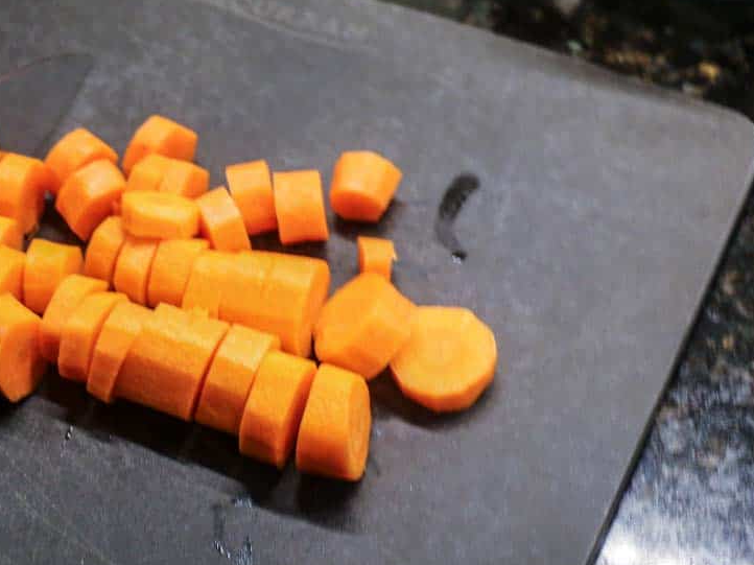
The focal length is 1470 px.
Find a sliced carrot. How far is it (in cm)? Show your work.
Position in the image: (275, 407)
Edge pixels: (260, 460), (289, 353)
Apparent span = √((289 - 260)² + (460 - 353)²) = 111 px
Physical span ≈ 2.9 cm
Depth = focal length · physical span / apparent span = 1470 · 2.9 / 111 = 38.4 cm
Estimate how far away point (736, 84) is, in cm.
46.2
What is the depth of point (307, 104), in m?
0.467
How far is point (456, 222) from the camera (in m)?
0.434
